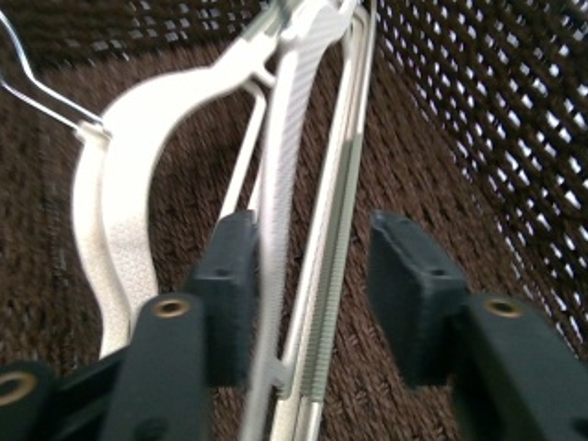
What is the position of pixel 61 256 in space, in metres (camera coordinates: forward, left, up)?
(0.205, 0.124, -0.019)

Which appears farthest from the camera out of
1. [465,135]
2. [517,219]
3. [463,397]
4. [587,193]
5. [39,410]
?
[465,135]

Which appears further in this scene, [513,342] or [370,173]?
[370,173]

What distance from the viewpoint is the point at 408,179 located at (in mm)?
258

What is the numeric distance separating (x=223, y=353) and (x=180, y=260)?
0.147 meters

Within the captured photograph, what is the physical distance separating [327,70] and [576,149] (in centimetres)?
16.5

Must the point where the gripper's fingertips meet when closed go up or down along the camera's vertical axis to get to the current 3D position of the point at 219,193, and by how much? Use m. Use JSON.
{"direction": "up", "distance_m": 0.023}

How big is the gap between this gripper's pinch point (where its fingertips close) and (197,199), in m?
0.135

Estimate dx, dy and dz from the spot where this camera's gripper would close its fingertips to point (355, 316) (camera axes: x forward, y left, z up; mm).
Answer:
(100, -29, -44)

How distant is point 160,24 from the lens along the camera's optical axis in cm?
26.6

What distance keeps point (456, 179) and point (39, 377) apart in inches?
10.02

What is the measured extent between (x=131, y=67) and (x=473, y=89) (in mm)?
223

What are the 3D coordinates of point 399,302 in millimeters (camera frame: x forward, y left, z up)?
(84, -22, -17)

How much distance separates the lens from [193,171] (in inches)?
9.48

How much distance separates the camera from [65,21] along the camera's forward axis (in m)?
0.242

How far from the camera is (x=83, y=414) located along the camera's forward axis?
0.060 m

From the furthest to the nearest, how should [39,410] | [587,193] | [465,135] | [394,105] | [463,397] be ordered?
1. [394,105]
2. [465,135]
3. [587,193]
4. [463,397]
5. [39,410]

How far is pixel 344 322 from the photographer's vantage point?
0.696ft

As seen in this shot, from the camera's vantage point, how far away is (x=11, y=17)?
0.745ft

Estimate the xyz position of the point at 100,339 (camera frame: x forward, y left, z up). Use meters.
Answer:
(0.190, 0.095, -0.058)

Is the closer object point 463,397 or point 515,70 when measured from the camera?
point 463,397

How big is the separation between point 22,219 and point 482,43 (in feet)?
0.842

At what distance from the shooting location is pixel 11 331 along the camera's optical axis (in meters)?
0.149

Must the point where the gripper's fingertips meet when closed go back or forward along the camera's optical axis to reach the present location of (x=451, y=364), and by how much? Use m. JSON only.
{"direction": "back", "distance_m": 0.037}

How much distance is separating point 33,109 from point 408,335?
0.258 meters

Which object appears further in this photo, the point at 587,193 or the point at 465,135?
the point at 465,135

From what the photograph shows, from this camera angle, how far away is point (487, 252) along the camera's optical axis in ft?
0.790
